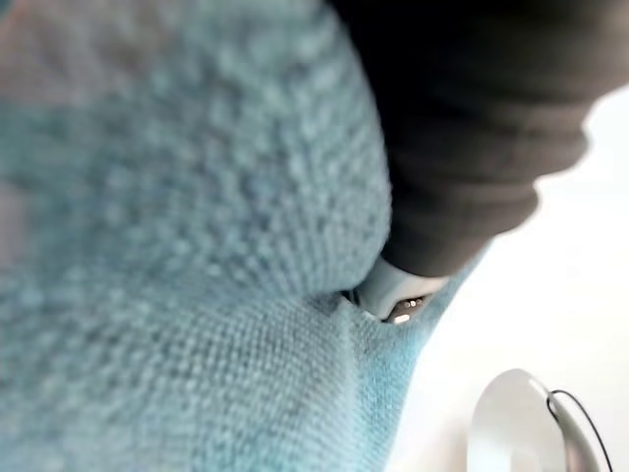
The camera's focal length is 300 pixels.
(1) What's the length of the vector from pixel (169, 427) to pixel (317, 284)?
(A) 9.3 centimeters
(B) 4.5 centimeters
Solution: (B) 4.5 centimeters
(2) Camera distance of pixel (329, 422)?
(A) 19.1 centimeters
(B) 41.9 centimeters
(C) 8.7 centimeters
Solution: (C) 8.7 centimeters
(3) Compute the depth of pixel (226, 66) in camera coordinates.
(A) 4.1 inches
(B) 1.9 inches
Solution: (B) 1.9 inches
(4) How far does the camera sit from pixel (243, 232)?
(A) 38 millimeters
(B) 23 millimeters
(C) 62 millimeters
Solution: (C) 62 millimeters
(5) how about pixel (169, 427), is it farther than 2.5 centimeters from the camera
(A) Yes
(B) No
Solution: (A) Yes
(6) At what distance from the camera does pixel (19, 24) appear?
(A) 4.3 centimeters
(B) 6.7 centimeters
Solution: (A) 4.3 centimeters
